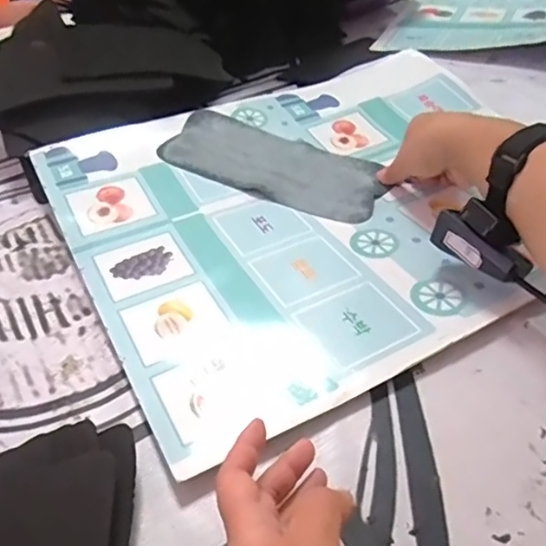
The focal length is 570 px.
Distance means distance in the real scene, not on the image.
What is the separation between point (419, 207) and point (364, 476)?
277mm

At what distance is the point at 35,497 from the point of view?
1.008 ft

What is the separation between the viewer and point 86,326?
43.3 centimetres

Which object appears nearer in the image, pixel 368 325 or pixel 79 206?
pixel 368 325

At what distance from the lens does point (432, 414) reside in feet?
1.190

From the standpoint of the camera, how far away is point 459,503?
0.319m

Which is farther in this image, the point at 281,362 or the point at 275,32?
the point at 275,32

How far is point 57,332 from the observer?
431 millimetres

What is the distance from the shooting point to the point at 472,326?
40.5cm

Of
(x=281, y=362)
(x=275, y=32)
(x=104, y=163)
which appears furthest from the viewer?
(x=275, y=32)

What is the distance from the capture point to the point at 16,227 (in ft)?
1.765

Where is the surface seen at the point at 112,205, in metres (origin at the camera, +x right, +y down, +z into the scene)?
(-0.147, -0.062, 0.521)

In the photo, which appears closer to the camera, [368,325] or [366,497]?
[366,497]

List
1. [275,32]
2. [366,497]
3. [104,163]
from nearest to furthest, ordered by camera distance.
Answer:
[366,497] → [104,163] → [275,32]

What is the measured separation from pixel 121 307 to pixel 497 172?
293 millimetres

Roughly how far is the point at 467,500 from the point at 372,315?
14.2 centimetres

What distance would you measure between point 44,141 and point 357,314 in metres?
0.375

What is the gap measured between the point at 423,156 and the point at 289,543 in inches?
14.18

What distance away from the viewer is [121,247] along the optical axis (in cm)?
48.6

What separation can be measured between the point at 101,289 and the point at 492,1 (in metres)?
0.848

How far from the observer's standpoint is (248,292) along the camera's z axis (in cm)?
44.6

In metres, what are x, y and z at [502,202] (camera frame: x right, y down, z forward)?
(0.160, -0.049, 0.399)

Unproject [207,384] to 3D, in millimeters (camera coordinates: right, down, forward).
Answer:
(-44, 74, 381)
